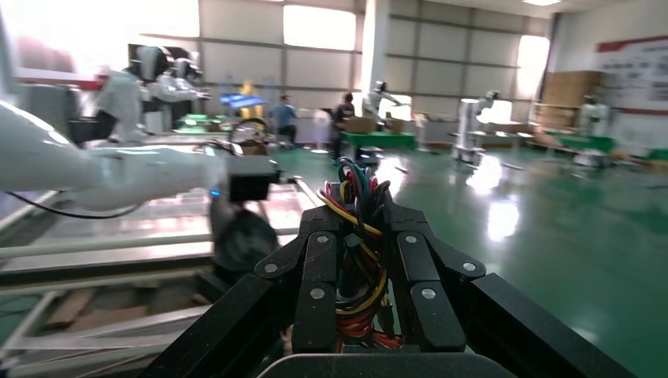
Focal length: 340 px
**Please tell me whether the spot at 508,29 or the spot at 130,266 is farther from the camera.**
The spot at 508,29.

**From where this photo was taken, how far away is the spot at 269,16 (metres)?**
7.00 meters.

**Tell me the distance between the spot at 288,29 and the spot at 487,242. In metres, please.**
6.03 meters.

